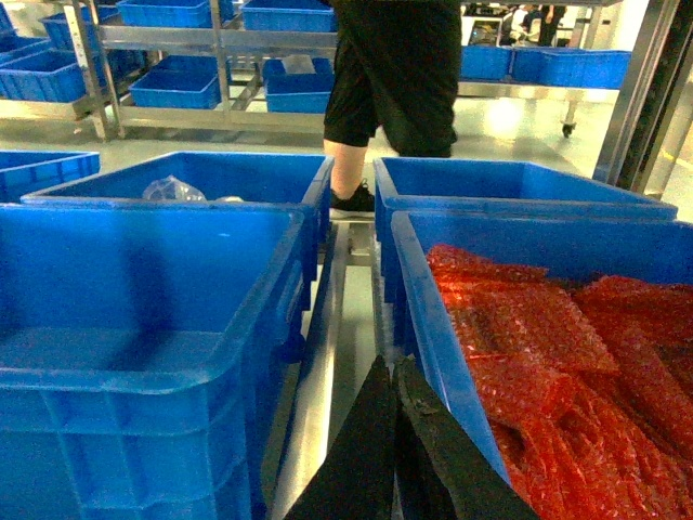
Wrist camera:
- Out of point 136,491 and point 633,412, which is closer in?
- Point 136,491.
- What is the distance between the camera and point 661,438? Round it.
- 29 cm.
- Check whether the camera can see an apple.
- No.
